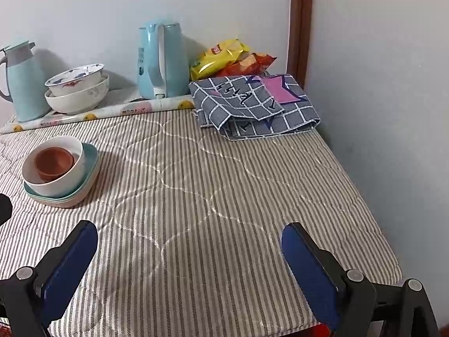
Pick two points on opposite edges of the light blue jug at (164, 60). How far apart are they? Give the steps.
True span ≈ 12.8 cm
Endpoints: (137, 60), (187, 60)
Apparent span = 187 − 137 = 50 px
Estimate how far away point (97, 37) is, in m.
0.63
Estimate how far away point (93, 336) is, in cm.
21.6
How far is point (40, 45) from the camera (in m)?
0.60
